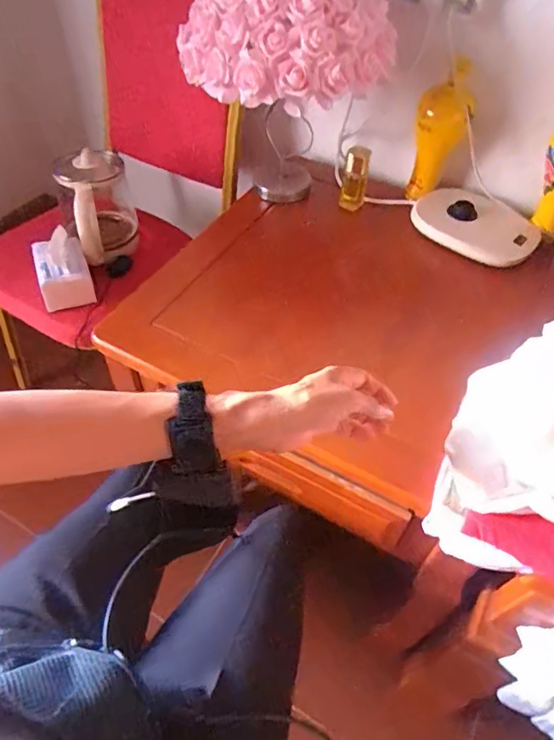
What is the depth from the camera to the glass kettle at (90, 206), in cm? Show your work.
Edge pixels: (82, 148), (115, 259)
True size parallel to the image plane ~ 23.3 cm
Apparent size = sqrt((115 - 82)**2 + (259 - 148)**2) = 116 px
Focal length ~ 500 px
Distance = focal length * true size / apparent size = 500 * 23.3 / 116 = 100.4 cm
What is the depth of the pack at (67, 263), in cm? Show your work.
Edge pixels: (58, 225), (81, 307)
True size parallel to the image plane ~ 15.7 cm
Apparent size = sqrt((81 - 58)**2 + (307 - 225)**2) = 85 px
Distance = focal length * true size / apparent size = 500 * 15.7 / 85 = 92.4 cm
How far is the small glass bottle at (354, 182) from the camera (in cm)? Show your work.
Edge pixels: (359, 145), (349, 211)
True size parallel to the image plane ~ 12.6 cm
Apparent size = sqrt((359 - 349)**2 + (211 - 145)**2) = 67 px
Distance = focal length * true size / apparent size = 500 * 12.6 / 67 = 94.0 cm
